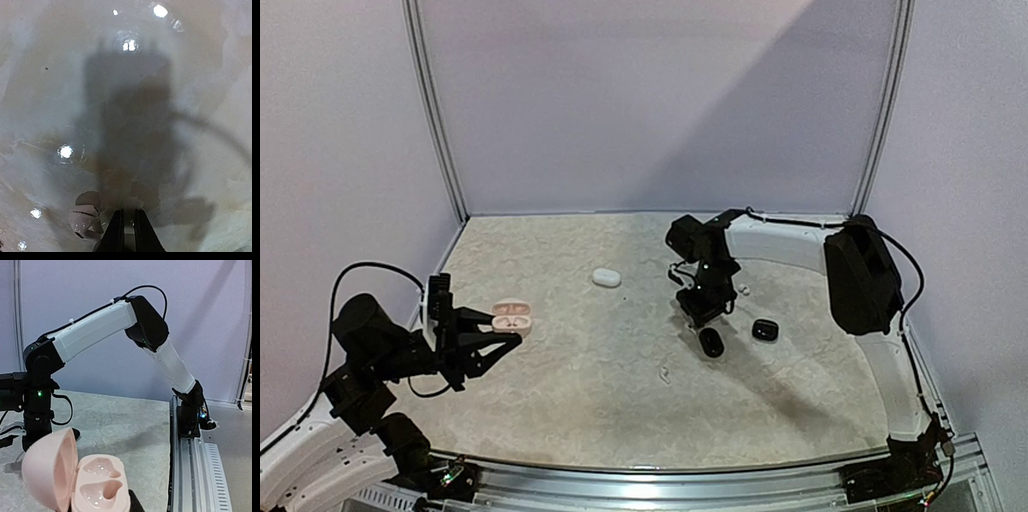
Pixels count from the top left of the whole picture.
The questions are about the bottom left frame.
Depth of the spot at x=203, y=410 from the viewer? It's roughly 667 millimetres from the lens.
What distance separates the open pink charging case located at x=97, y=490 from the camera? Approximately 69 millimetres.
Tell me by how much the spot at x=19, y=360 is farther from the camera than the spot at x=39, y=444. 878 millimetres, approximately.
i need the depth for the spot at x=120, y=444 The camera is 557 millimetres from the spot at x=120, y=444.
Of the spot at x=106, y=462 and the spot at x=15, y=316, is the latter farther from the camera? yes
